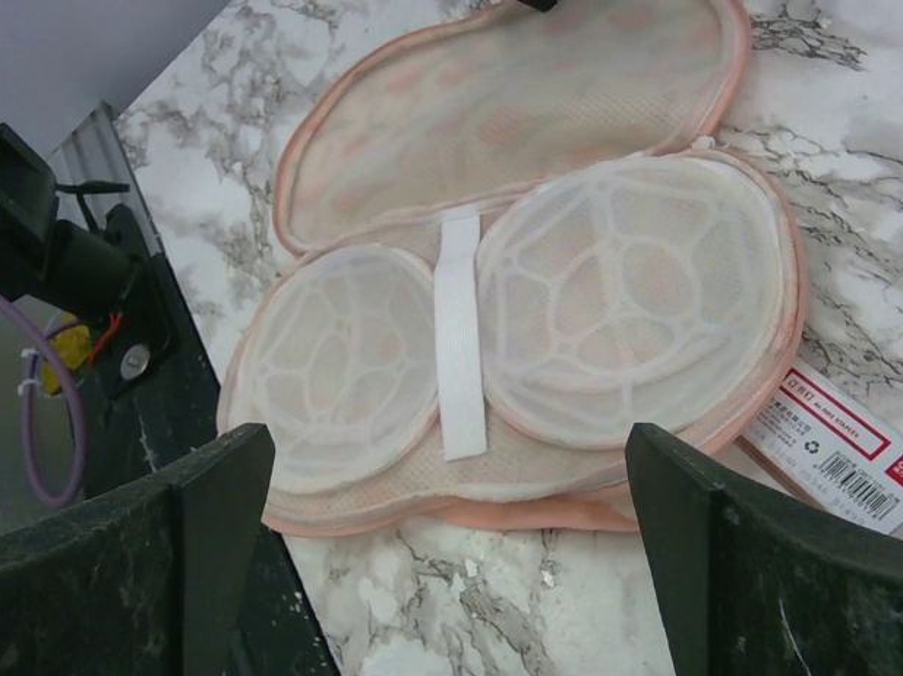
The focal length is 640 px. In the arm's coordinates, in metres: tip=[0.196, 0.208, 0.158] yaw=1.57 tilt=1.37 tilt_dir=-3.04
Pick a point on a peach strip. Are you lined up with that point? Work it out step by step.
Peach strip: at (583, 512)
Where the gripper would land, going straight down: (607, 535)
Error right in the picture ≈ -0.008 m
Error up in the picture ≈ 0.010 m
Picture right, in the arm's axes = (cos(yaw), sin(yaw)) = (cos(1.57), sin(1.57)) = (0.001, 1.000)
Picture up, in the arm's axes = (-sin(yaw), cos(yaw)) = (-1.000, 0.001)
Move = error right · picture right + error up · picture up = -0.008 · (0.001, 1.000) + 0.010 · (-1.000, 0.001) = (-0.010, -0.008) m
New position = tip + move = (0.196, 0.208) + (-0.010, -0.008) = (0.186, 0.200) m
Length of the move = √((-0.010)² + (-0.008)²) = 0.013 m
Lined up (within 0.02 m)? 0.013 < 0.02, so yes
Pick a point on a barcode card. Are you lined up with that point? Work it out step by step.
Barcode card: at (845, 441)
Where the gripper would land, going straight down: (607, 535)
Error right in the picture ≈ 0.093 m
Error up in the picture ≈ 0.023 m
Picture right, in the arm's axes = (cos(yaw), sin(yaw)) = (cos(1.57), sin(1.57)) = (0.001, 1.000)
Picture up, in the arm's axes = (-sin(yaw), cos(yaw)) = (-1.000, 0.001)
Move = error right · picture right + error up · picture up = 0.093 · (0.001, 1.000) + 0.023 · (-1.000, 0.001) = (-0.023, 0.093) m
New position = tip + move = (0.196, 0.208) + (-0.023, 0.093) = (0.173, 0.301) m
Length of the move = √((-0.023)² + 0.093²) = 0.096 m
Lined up (within 0.02 m)? 0.096 ≥ 0.02, so no
